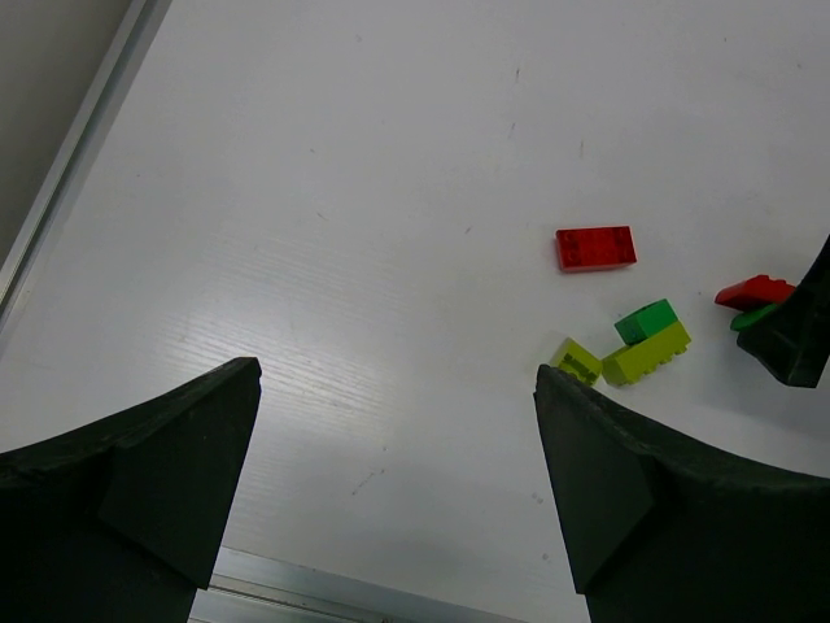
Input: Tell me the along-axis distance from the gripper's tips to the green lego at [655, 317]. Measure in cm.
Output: About 16.3 centimetres.
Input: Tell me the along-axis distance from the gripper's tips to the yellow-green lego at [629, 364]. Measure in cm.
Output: About 12.9 centimetres.
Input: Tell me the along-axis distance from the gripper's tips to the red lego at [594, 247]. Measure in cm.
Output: About 21.8 centimetres.
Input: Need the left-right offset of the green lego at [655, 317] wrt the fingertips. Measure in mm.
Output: Approximately 187 millimetres to the right.
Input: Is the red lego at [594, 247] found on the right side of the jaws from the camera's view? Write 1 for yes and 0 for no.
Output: 1
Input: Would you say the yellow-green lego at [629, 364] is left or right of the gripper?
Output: I'd say right.
